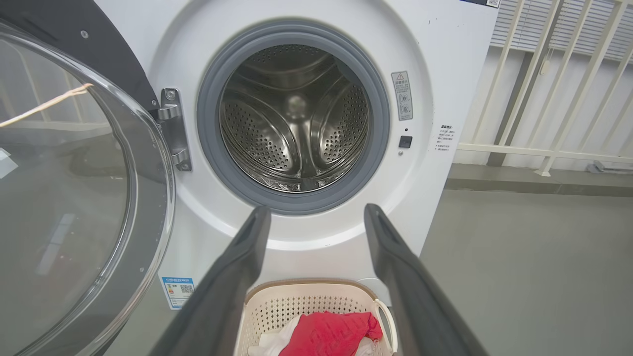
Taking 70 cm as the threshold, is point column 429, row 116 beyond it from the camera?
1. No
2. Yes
1. No
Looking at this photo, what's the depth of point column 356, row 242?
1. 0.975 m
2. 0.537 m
2. 0.537 m
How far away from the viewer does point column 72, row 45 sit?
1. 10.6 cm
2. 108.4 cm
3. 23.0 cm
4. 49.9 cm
3. 23.0 cm
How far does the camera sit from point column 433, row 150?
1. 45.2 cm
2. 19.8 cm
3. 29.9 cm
1. 45.2 cm
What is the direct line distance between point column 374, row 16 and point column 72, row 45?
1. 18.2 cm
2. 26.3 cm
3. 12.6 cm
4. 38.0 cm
4. 38.0 cm
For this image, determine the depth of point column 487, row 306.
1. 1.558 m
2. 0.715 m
2. 0.715 m
